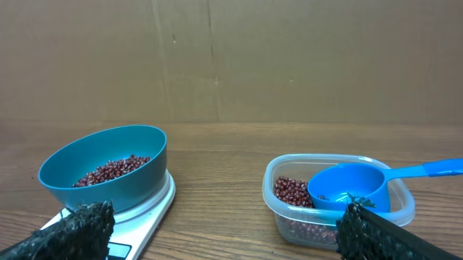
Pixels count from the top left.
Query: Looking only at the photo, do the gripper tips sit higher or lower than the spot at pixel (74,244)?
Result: higher
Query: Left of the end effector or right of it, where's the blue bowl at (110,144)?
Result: left
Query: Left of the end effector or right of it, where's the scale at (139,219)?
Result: left
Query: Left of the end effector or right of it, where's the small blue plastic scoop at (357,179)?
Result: right
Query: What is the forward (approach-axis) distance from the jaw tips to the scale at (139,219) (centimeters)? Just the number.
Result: 16.3
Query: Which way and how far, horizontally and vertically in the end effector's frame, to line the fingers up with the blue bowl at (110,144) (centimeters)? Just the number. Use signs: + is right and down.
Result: -20.8, 12.2
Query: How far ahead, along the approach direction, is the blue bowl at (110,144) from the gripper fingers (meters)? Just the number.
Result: 0.283
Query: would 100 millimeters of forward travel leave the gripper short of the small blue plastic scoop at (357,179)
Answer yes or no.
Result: yes
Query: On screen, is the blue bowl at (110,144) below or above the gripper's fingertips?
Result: above
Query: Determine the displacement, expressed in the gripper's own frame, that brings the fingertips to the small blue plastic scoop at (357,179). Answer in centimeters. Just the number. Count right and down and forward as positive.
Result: 16.5, 11.4, 17.7
